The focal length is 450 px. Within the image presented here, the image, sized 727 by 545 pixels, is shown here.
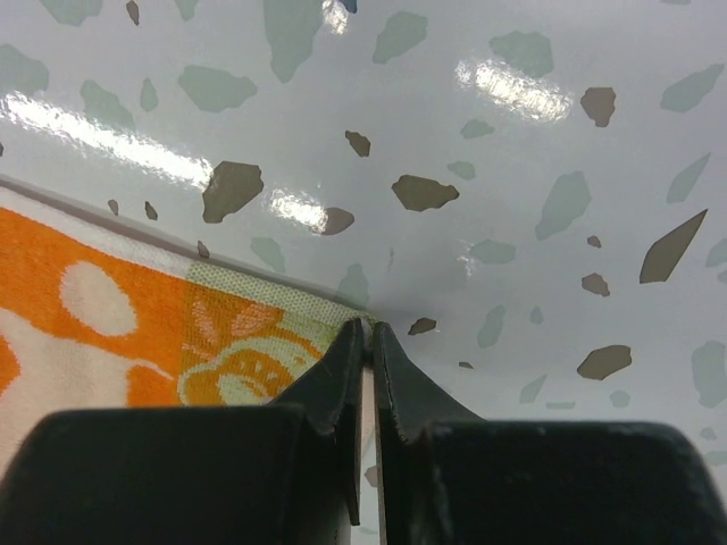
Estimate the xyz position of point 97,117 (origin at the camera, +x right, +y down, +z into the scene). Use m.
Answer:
(-0.079, -0.047, 0.127)

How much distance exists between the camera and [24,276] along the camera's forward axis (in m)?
0.151

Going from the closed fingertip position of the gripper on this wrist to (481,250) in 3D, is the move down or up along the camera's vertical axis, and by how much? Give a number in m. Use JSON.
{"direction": "up", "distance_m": 0.027}

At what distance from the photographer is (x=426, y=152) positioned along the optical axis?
0.127 meters

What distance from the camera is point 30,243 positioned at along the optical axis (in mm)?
145

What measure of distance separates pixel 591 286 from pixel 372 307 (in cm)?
7.2

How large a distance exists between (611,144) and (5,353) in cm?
22.1

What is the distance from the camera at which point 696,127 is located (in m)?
0.120

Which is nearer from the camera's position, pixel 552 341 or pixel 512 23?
pixel 512 23

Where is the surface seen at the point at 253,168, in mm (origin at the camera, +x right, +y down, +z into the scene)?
(-35, -33, 132)

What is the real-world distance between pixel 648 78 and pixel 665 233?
46 millimetres

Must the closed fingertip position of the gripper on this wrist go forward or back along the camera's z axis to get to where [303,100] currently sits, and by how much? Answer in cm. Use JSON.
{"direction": "back", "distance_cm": 2.7}

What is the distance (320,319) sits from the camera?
0.503 ft

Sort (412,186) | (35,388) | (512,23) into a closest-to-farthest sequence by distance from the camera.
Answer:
(512,23) < (412,186) < (35,388)

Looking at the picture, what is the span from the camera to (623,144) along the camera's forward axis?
0.123 metres

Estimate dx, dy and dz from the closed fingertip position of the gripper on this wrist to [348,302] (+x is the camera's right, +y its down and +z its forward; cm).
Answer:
(-0.7, -1.0, 0.3)

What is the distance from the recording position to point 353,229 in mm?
140

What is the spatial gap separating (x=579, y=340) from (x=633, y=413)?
44 millimetres

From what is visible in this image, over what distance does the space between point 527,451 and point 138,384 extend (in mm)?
175

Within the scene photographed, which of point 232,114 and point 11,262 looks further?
point 11,262

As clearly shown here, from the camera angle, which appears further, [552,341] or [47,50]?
[552,341]

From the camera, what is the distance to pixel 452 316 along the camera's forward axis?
15.3cm

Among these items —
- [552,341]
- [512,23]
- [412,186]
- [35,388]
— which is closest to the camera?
[512,23]

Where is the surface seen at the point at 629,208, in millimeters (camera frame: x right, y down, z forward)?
(77, -21, 132)

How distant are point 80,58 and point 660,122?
159mm

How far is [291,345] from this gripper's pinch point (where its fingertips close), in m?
0.029

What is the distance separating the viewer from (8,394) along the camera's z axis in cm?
17.8
